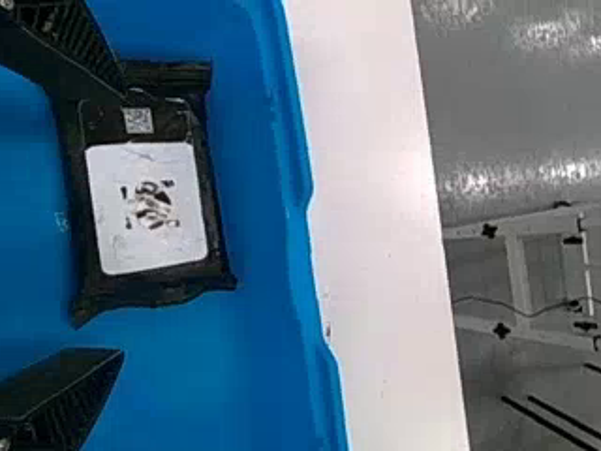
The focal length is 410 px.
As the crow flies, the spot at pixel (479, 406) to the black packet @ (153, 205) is 171.7 cm.
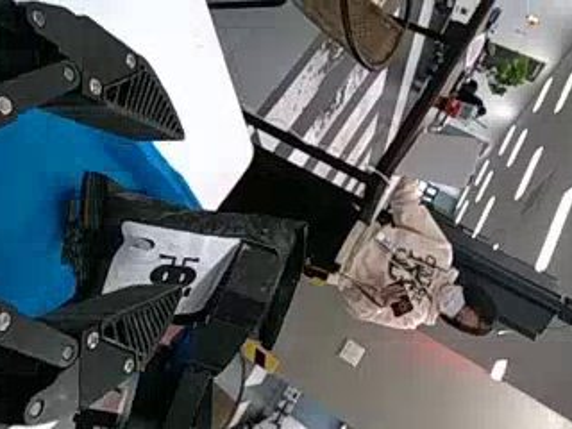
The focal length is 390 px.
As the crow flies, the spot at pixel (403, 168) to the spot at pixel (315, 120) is 206.6 cm.
